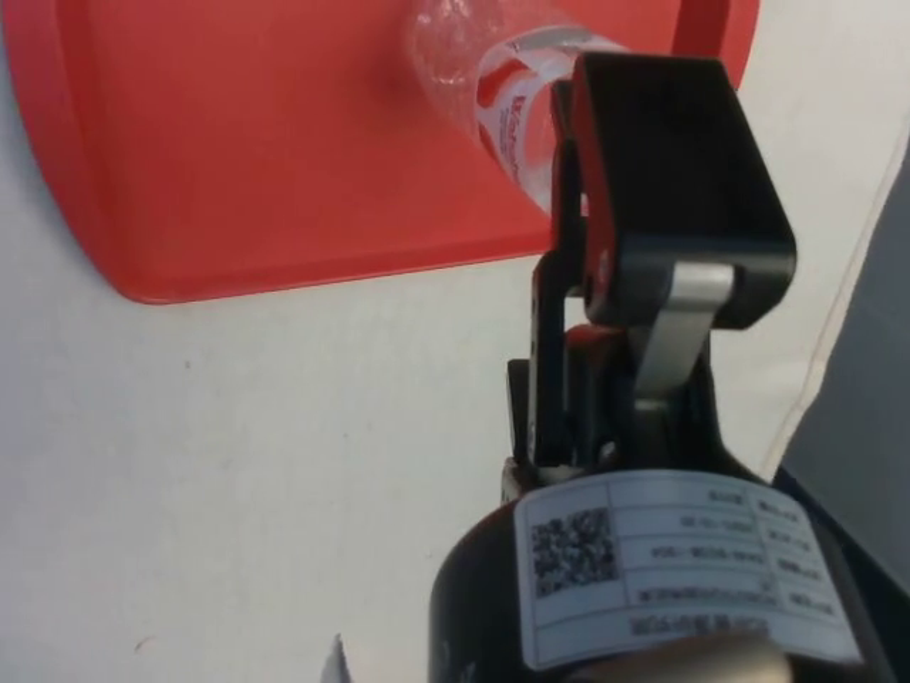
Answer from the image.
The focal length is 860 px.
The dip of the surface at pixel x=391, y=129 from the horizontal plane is 1 deg.
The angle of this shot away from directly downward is 40 deg.
